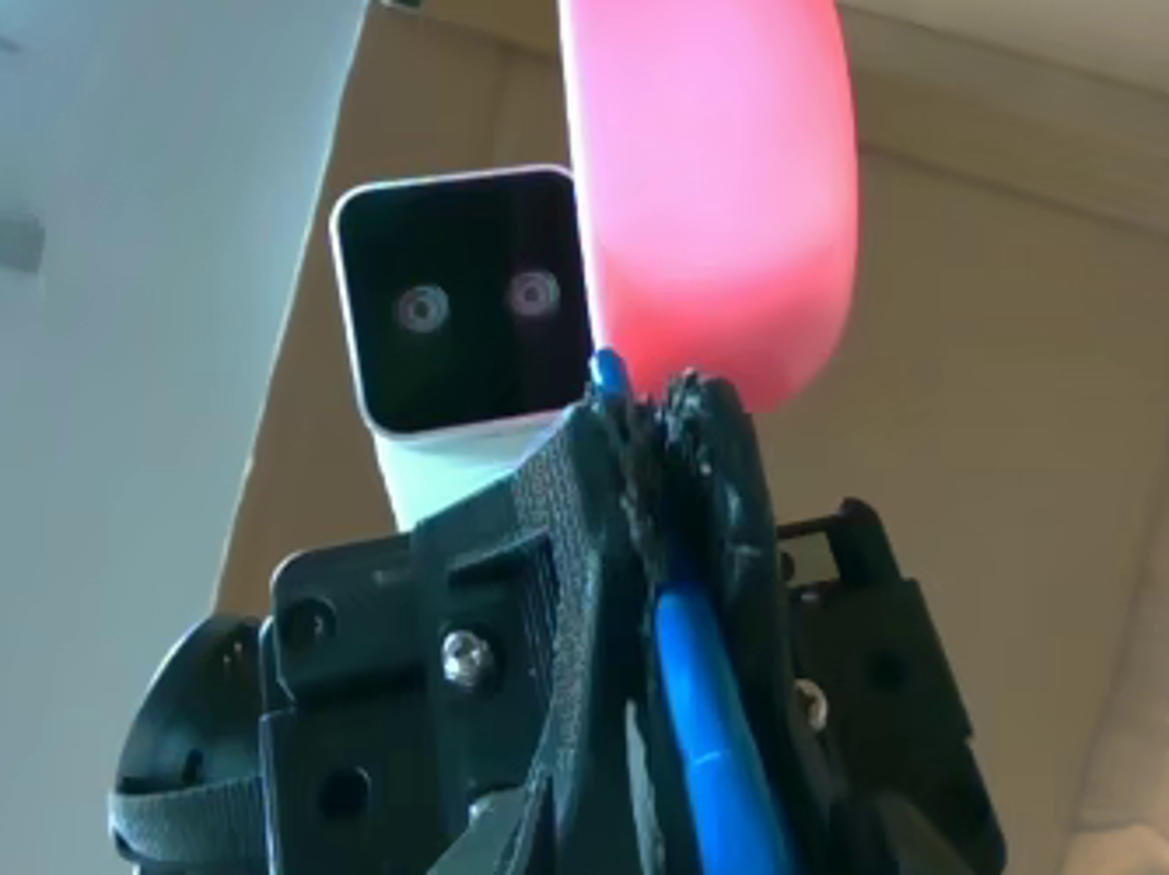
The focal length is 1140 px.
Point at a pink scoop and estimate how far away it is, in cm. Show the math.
Pixel: (705, 71)
Edge pixels: (574, 153), (853, 132)
Apparent size = sqrt((853 - 574)**2 + (153 - 132)**2) = 280 px
True size ~ 3.2 cm
Distance = focal length * true size / apparent size = 1140 * 3.2 / 280 = 13.0 cm
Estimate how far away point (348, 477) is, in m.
0.863
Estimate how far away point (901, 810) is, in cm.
8.6
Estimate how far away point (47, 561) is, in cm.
237.5
